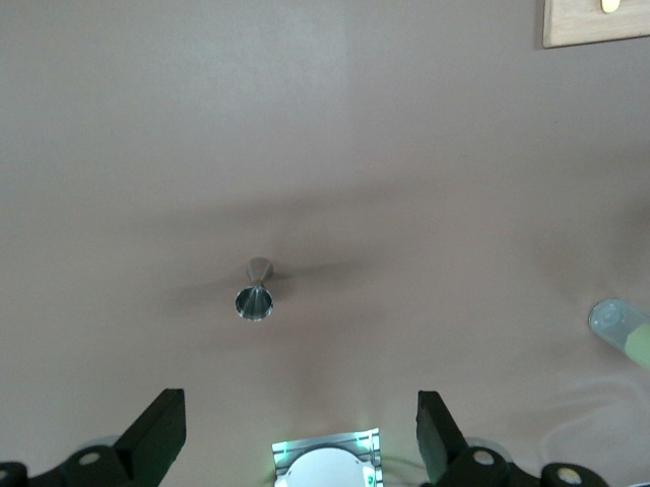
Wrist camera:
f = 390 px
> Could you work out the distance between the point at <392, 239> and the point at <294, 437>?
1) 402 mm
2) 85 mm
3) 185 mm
1
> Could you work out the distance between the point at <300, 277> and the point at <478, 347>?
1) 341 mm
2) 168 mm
1
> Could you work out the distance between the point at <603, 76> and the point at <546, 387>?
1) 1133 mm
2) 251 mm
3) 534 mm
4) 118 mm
3
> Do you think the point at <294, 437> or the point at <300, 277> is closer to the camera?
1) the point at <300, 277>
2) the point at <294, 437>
1
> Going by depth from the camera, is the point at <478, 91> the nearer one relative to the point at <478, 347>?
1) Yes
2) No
1
